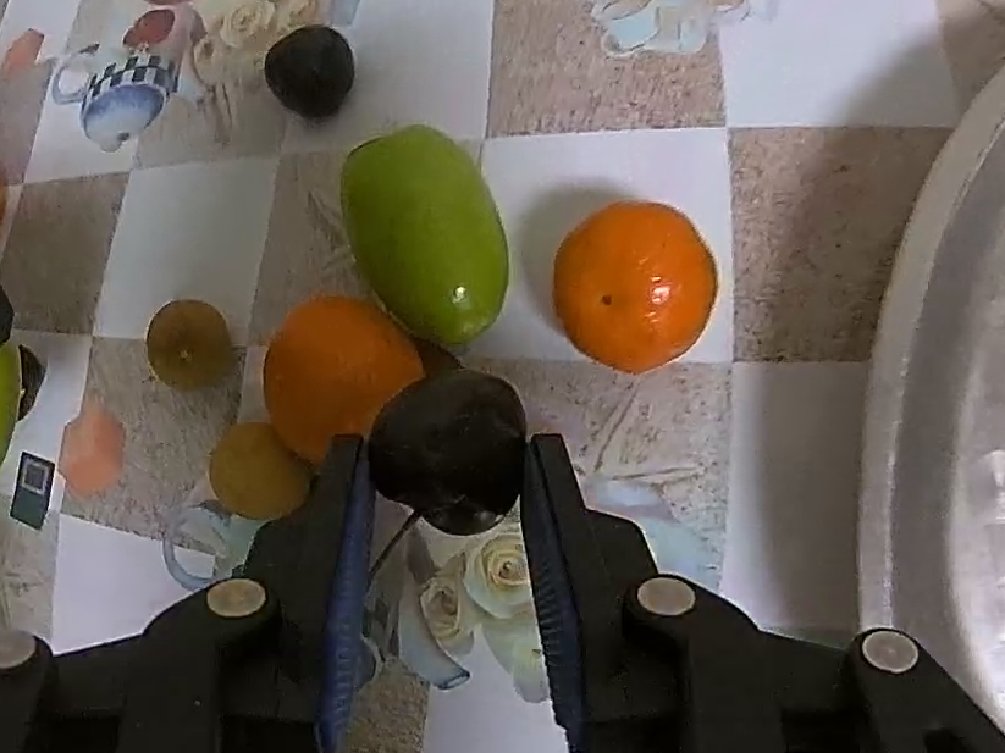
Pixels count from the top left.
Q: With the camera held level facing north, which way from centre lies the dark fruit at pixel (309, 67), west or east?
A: west
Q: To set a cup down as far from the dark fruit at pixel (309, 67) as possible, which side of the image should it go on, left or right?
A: right
